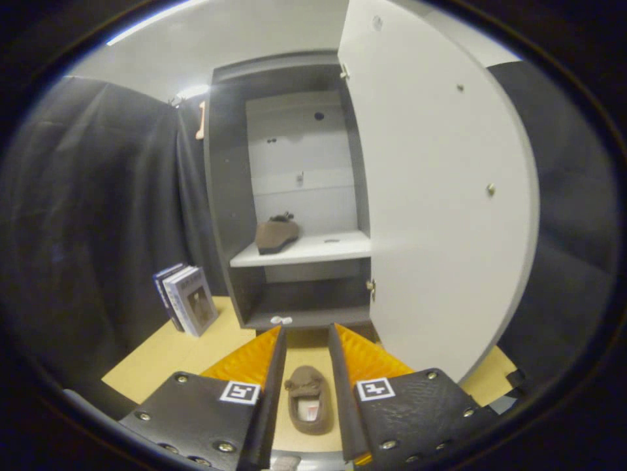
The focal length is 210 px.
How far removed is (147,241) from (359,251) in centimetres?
87.5

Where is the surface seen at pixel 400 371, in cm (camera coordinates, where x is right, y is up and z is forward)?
(4.3, -7.4, 7.6)

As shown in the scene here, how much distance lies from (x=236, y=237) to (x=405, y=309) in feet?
1.411

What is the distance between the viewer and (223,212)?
0.452 meters

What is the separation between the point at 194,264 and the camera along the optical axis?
0.922m

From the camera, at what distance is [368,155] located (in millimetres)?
389

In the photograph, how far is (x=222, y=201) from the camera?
0.445 meters

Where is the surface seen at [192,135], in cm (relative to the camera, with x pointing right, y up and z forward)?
(-62.2, 60.8, 86.7)

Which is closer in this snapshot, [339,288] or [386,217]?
[386,217]

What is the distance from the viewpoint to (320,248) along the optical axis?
533mm

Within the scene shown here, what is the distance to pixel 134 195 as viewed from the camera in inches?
26.49

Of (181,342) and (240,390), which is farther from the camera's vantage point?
(181,342)

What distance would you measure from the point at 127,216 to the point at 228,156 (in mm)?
588

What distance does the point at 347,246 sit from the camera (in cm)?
53.5

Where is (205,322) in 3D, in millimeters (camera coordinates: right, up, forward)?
(-398, -365, 655)

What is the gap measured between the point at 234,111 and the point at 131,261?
29.67 inches

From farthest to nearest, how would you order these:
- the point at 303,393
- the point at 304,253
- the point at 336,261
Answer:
the point at 336,261
the point at 304,253
the point at 303,393

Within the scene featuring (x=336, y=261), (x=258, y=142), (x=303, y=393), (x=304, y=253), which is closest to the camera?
(x=303, y=393)

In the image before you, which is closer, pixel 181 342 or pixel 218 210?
pixel 218 210

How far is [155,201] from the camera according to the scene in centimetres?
78.8

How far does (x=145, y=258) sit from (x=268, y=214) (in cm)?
60.4

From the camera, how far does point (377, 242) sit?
0.428 metres

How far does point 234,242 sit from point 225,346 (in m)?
0.404
